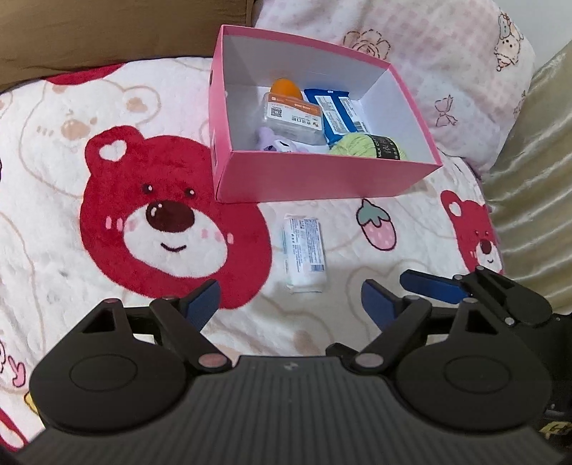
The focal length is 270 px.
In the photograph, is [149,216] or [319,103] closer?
[149,216]

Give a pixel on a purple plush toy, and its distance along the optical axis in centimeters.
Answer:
[275, 141], 32.2 centimeters

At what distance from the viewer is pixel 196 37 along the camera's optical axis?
0.334 m

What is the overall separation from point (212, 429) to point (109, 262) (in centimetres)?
26.1

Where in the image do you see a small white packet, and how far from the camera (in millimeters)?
(304,254), 299 millimeters

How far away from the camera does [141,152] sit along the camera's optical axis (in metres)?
0.290

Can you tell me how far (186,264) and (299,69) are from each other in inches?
12.93

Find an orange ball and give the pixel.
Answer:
(284, 87)

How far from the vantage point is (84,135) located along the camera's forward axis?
0.267 meters

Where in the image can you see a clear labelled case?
(293, 116)

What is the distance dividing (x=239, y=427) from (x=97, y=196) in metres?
0.309

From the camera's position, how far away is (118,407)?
3.9 centimetres

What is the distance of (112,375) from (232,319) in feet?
0.725

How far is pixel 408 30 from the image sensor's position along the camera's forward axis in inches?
13.67

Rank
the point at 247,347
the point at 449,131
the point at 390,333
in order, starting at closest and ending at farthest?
the point at 390,333, the point at 247,347, the point at 449,131

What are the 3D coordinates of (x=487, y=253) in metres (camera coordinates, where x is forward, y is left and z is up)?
(0.457, -0.431, -0.065)

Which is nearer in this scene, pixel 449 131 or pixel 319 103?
pixel 319 103

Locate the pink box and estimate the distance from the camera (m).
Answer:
[321, 178], 0.294 m

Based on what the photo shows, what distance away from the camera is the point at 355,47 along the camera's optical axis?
375 millimetres

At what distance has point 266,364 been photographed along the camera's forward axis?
0.061m

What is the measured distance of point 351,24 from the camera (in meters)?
0.339

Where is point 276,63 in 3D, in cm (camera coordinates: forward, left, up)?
(35.0, 1.9, 24.1)
